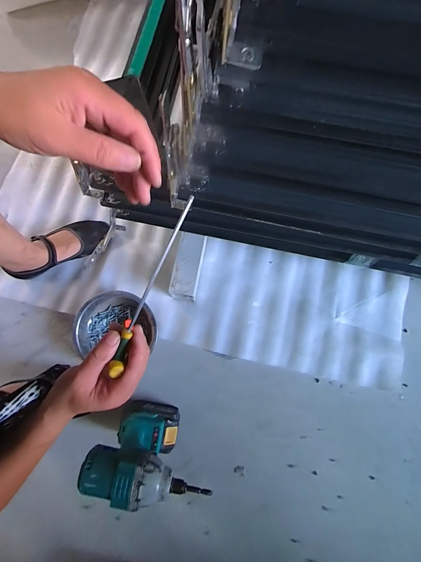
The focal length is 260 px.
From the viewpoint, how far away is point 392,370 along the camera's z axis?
595mm

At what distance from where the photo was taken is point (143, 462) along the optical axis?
33.8 cm

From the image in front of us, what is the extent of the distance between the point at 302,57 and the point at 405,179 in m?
0.189

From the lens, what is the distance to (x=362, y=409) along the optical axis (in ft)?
1.961

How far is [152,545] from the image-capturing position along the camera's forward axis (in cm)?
49.3

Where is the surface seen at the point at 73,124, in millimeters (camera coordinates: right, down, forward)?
(-98, -112, 184)

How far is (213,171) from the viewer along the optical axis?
33.5 cm

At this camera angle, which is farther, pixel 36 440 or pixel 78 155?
pixel 36 440

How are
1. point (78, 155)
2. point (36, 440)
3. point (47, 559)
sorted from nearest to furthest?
point (78, 155) < point (36, 440) < point (47, 559)

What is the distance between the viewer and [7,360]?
599 mm

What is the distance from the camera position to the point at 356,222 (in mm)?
365

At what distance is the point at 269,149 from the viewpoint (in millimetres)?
300

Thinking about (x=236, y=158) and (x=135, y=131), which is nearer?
(x=135, y=131)

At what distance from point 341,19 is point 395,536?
873 millimetres

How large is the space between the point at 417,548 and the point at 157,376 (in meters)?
0.659

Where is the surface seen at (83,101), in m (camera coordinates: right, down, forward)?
(-0.087, -0.124, 0.177)

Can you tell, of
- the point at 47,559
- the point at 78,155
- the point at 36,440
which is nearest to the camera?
the point at 78,155

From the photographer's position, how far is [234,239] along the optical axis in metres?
0.567

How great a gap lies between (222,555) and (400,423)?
46.4 centimetres

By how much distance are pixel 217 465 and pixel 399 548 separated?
415 millimetres

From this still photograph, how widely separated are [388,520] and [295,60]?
0.839 m

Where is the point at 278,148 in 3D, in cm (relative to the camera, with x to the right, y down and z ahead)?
(7.8, -15.2, 29.7)

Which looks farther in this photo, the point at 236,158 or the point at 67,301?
the point at 67,301
